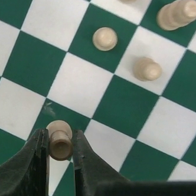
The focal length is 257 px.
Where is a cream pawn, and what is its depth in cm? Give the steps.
Position in the image: (59, 130)
Endpoints: (49, 141), (71, 139)
Apparent size = sqrt((71 - 49)**2 + (141 - 139)**2) = 22 px
Actual size ~ 1.1 cm
Depth = focal length * actual size / apparent size = 257 * 1.1 / 22 = 12.9 cm
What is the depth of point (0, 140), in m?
0.20
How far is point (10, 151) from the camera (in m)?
0.20
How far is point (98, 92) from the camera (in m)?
0.19
